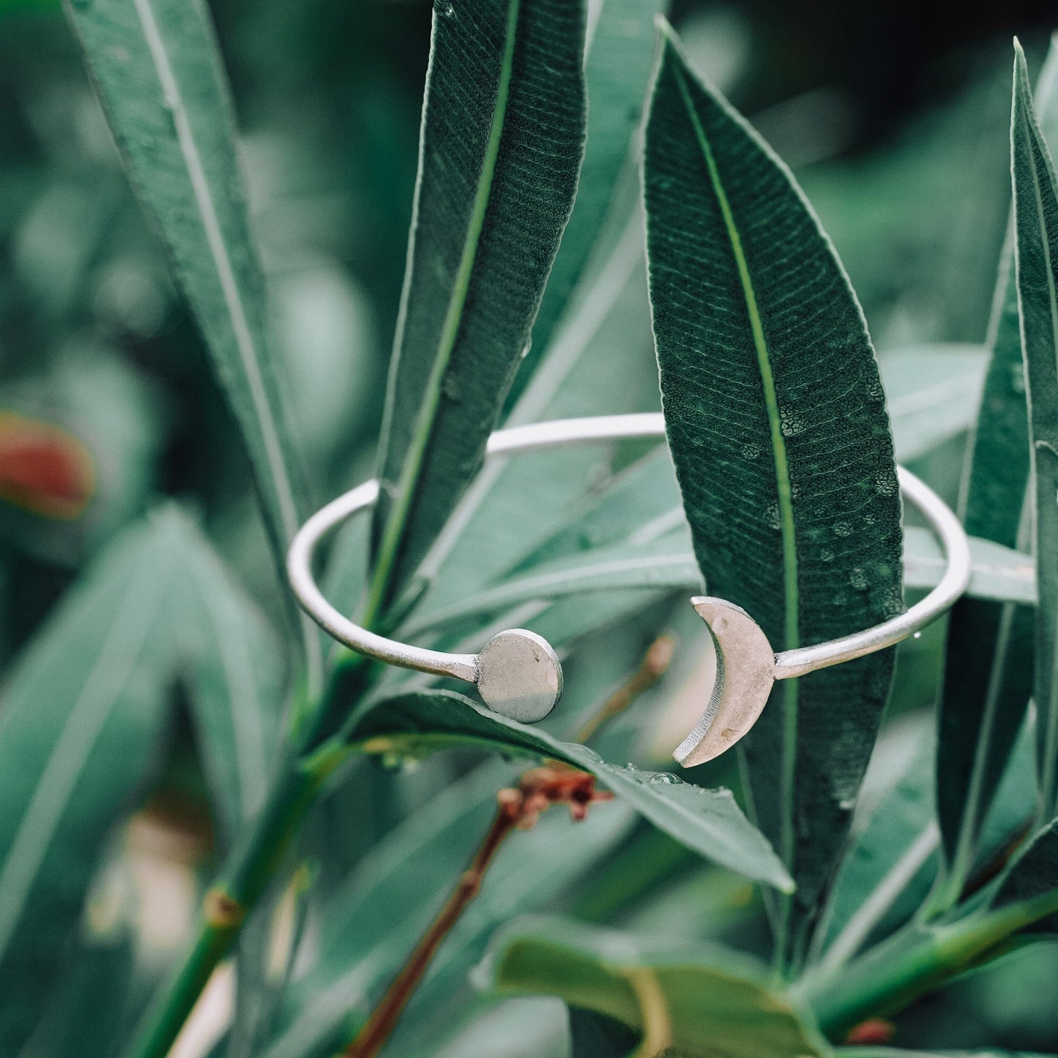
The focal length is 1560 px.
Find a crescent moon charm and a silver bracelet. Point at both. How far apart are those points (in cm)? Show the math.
Crescent moon charm: pixel (731, 680), depth ≈ 14.0 cm
Silver bracelet: pixel (731, 630), depth ≈ 13.8 cm
Offset across the image ≈ 0.5 cm
Depth offset = 14.0 - 13.8 = 0.2 cm
Distance = √(offset across the image² + depth offset²) = √(0.5² + 0.2²) = 0.5 cm
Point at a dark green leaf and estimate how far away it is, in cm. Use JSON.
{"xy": [772, 449], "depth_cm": 13.7}
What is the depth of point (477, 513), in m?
0.193
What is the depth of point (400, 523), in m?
0.161
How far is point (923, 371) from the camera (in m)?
0.189
